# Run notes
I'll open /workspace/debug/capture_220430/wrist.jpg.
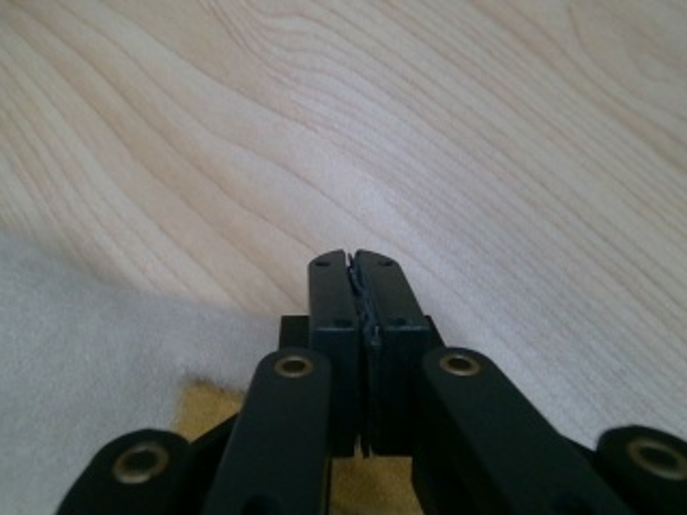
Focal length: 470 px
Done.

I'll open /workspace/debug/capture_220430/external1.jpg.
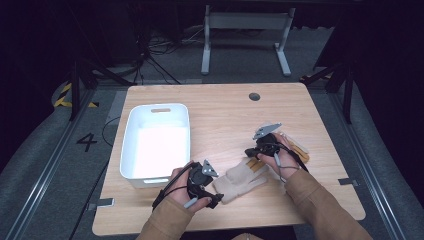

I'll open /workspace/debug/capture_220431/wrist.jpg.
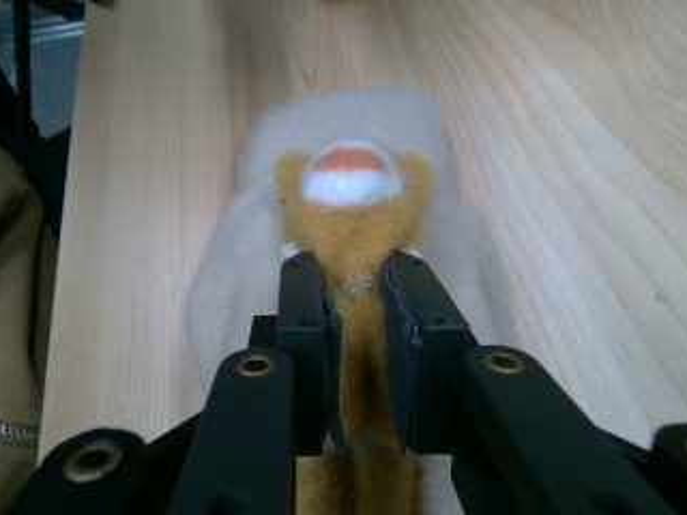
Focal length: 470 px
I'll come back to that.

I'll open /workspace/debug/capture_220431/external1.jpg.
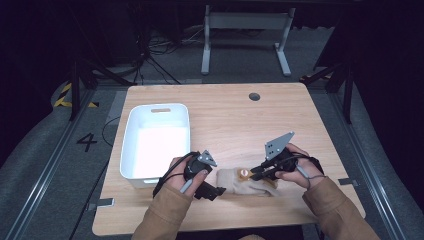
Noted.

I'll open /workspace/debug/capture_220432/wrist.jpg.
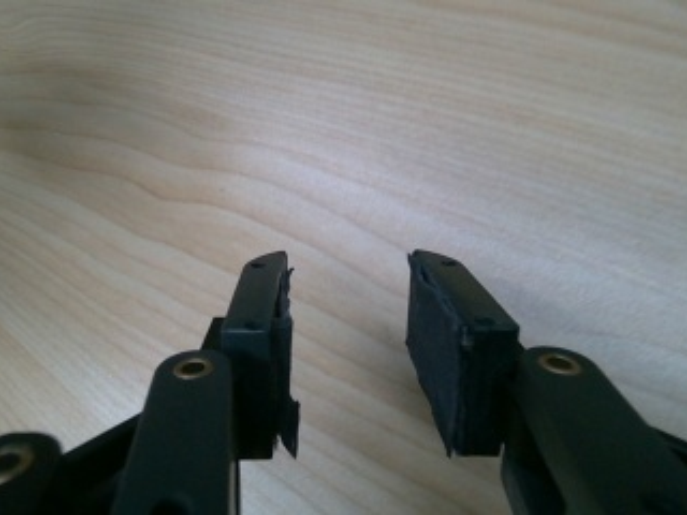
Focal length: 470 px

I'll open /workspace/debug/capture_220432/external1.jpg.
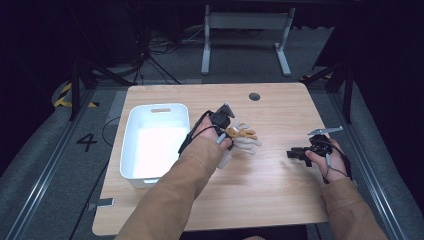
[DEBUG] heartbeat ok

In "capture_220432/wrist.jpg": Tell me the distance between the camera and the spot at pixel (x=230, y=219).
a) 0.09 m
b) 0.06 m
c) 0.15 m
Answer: c
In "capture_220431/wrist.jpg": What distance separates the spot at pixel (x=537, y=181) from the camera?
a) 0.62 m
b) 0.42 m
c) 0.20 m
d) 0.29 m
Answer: c
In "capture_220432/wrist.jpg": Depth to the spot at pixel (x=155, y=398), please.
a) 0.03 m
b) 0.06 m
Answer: b
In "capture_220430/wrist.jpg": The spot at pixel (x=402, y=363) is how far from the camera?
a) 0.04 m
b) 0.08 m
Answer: b
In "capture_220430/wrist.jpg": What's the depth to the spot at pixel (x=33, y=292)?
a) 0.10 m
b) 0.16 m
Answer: a
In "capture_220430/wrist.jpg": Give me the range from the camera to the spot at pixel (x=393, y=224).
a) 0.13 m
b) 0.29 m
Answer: a
